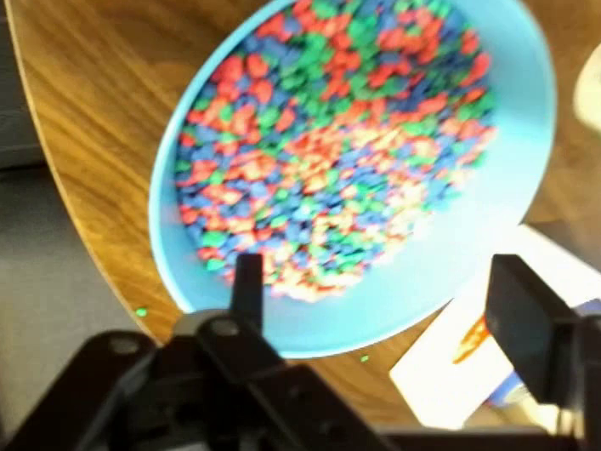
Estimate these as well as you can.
Looking at this photo, is pixel (116, 155) farther from the camera than the round blue bowl at (517, 102)?
No
Is pixel (285, 450) nearer the camera than pixel (526, 357), or is it the reverse?
pixel (285, 450)
What's the distance to pixel (152, 372) from the camera position (cm)? Leave out the unit.
11.1
Tell me the distance from the viewpoint to pixel (278, 25). In cm, please. Leave out the unit.
27.0
distance camera pixel (467, 237)
In cm, please. Leave out the unit.
36.9
Roughly how far is the round blue bowl at (517, 102) from pixel (168, 379) in the actual scene (cm)? Leave out the unit.
27.1
distance from pixel (526, 357) to pixel (467, 237) (cm)? Leave out the unit.
23.1
